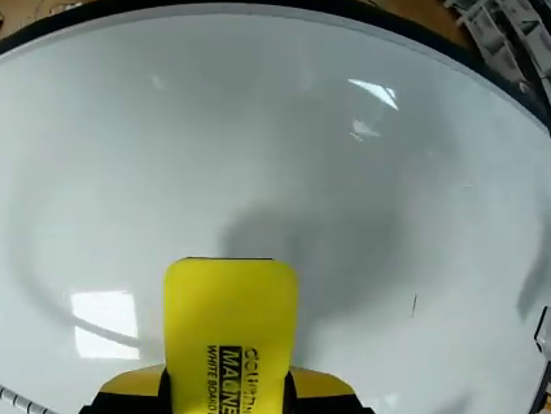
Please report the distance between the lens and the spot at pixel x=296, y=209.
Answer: 16.8 centimetres.
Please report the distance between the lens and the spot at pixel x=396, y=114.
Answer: 19.5 centimetres.
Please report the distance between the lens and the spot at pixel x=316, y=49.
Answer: 18.9 centimetres.
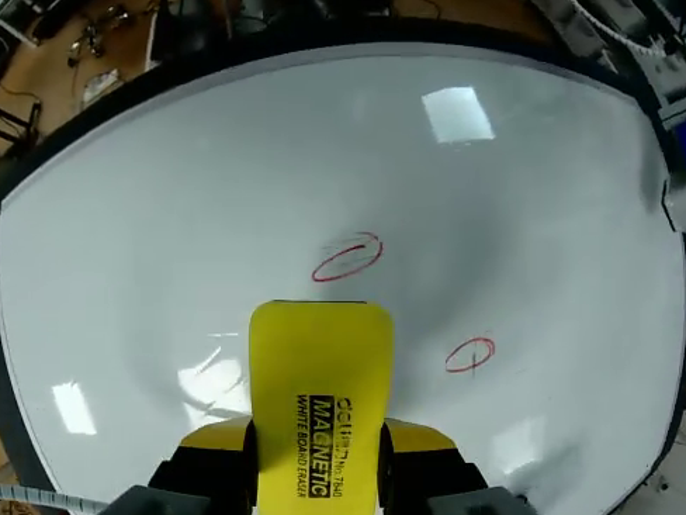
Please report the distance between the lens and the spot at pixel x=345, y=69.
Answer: 18.7 centimetres.
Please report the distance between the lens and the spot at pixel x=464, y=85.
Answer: 19.2 centimetres.
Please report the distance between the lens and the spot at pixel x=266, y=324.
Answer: 9.0 centimetres.
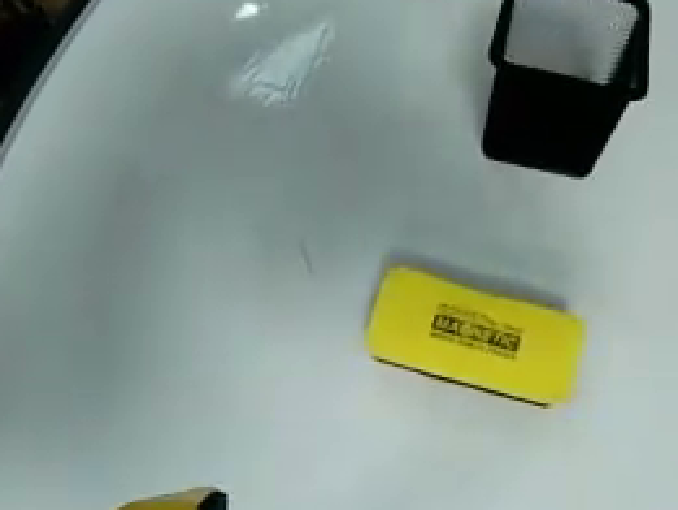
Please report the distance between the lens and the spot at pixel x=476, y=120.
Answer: 34.0 centimetres.
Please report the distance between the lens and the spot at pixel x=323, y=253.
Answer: 32.8 centimetres.
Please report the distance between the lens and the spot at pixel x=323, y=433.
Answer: 29.5 centimetres.
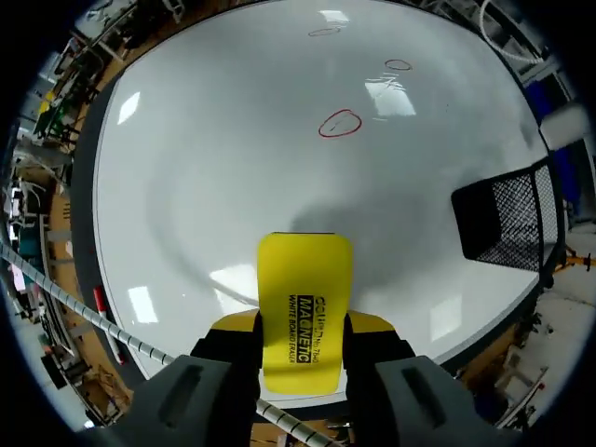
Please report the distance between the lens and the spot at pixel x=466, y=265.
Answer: 14.7 centimetres.
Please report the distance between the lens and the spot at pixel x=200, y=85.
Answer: 15.6 centimetres.
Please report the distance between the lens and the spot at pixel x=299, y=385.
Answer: 8.9 centimetres.
